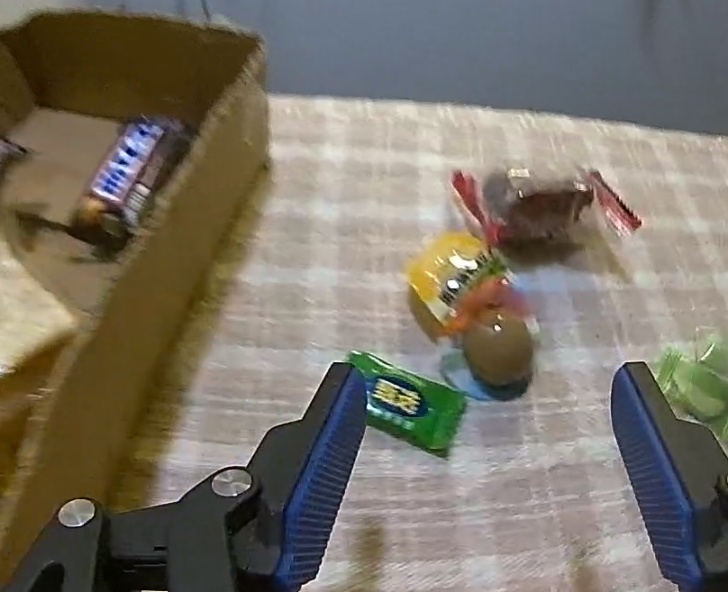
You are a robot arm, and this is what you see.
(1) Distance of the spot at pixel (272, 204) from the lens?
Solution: 247 mm
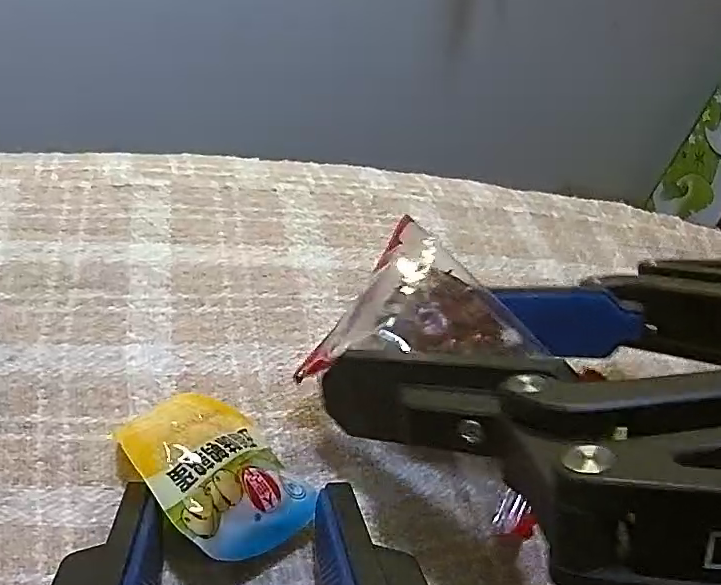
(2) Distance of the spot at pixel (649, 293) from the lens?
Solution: 148 mm
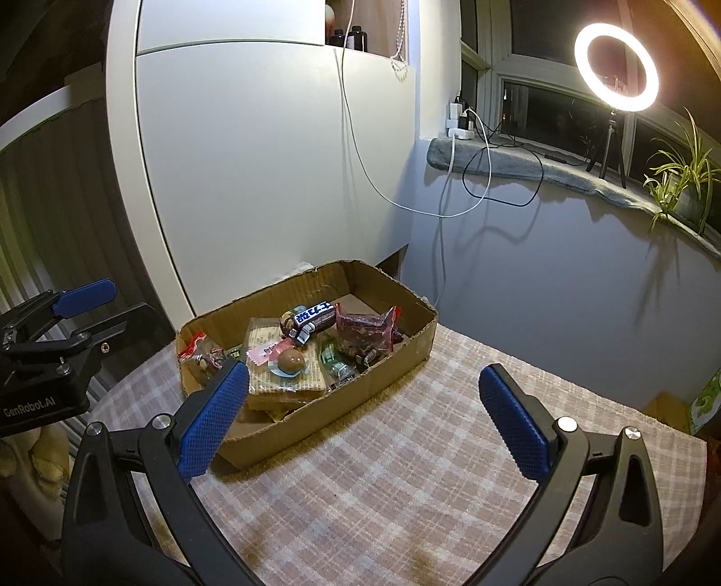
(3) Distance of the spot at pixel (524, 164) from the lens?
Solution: 509 mm
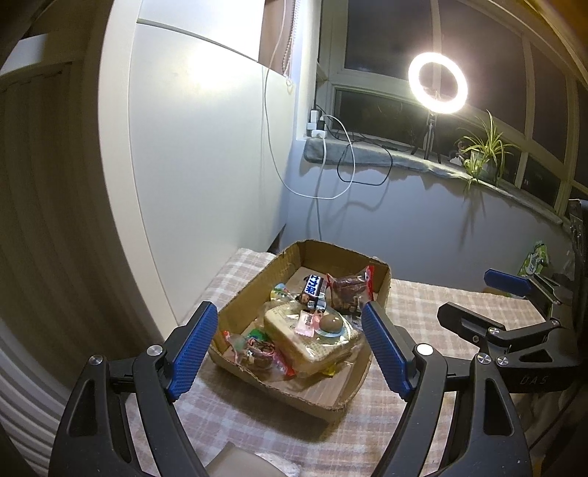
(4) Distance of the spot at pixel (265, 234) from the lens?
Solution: 659 mm
